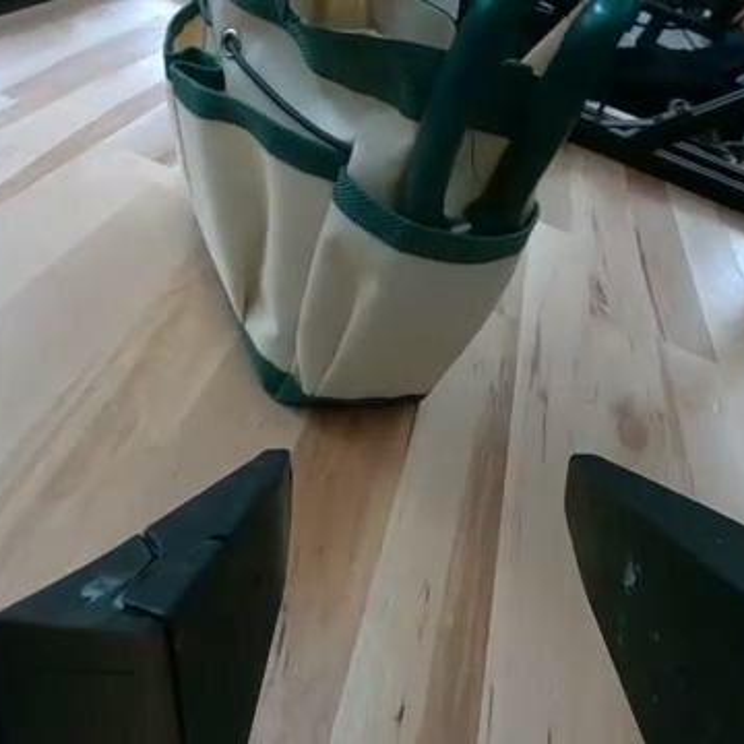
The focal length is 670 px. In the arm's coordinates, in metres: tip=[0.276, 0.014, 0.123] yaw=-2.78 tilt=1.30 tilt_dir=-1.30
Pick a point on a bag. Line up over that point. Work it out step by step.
Bag: at (327, 249)
Going straight down, the gripper lands: below the image
Gap right in the image ≈ -0.019 m
Gap up in the image ≈ 0.128 m
Image right, in the arm's axes = (cos(yaw), sin(yaw)) = (cos(-2.78), sin(-2.78)) = (-0.935, -0.354)
Image up, in the arm's axes = (-sin(yaw), cos(yaw)) = (0.354, -0.935)
Move = gap right × image right + gap up × image up = -0.019 × (-0.935, -0.354) + 0.128 × (0.354, -0.935) = (0.063, -0.113) m
Goal = tip + move = (0.276, 0.014) + (0.063, -0.113) = (0.339, -0.099) m
Distance to move = √(0.063² + (-0.113)²) = 0.129 m
Lined up to begin with (within 0.02 m)? 0.129 ≥ 0.02, so no
